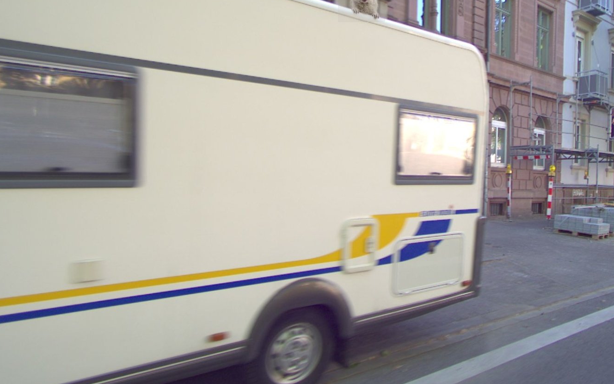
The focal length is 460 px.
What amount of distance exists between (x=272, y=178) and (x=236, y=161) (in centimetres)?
28

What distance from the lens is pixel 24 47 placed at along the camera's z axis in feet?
7.48

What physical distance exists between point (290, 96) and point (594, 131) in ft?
64.6

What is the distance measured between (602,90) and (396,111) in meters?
17.5

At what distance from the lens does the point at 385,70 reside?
353 cm

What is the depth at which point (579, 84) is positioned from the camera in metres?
17.5

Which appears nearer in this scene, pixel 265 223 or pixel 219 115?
pixel 219 115

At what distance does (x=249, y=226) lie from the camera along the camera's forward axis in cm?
302

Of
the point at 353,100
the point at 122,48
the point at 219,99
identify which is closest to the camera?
the point at 122,48

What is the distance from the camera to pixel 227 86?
9.46 feet

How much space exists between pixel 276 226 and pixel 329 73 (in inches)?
43.6

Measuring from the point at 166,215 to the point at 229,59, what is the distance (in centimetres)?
97

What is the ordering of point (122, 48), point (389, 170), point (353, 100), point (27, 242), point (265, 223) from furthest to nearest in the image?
point (389, 170) > point (353, 100) > point (265, 223) > point (122, 48) > point (27, 242)

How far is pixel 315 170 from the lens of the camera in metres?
3.26

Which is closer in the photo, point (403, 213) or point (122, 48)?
point (122, 48)

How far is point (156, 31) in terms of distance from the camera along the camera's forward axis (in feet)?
8.68

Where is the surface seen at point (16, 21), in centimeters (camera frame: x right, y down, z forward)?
(-135, -77, 230)

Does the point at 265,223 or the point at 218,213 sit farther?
the point at 265,223

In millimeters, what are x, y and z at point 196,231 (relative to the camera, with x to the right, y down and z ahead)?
(-655, 227, 2847)

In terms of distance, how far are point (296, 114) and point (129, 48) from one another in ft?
3.54

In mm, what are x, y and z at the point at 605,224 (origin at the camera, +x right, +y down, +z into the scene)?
(7834, 814, 11348)

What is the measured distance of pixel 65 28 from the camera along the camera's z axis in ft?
7.90

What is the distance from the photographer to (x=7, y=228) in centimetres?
236
